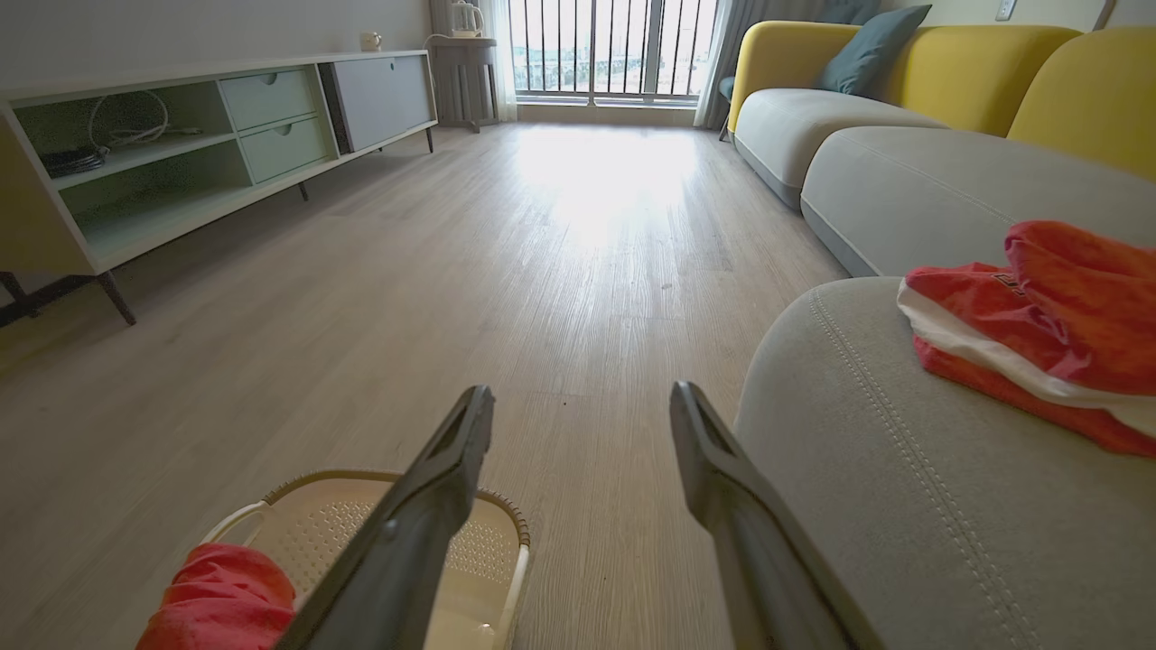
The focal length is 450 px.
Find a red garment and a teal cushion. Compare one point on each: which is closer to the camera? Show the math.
Red garment: pixel (227, 606), depth ≈ 37.3 cm
Teal cushion: pixel (869, 55), depth ≈ 197.0 cm
Comparison: 37.3 < 197.0
Closer: red garment
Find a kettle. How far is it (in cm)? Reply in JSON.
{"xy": [467, 23], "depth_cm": 293.7}
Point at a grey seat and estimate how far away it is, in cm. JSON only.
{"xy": [977, 520], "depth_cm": 23.9}
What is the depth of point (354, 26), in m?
2.306
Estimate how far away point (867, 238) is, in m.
1.079
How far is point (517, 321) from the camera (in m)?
1.056
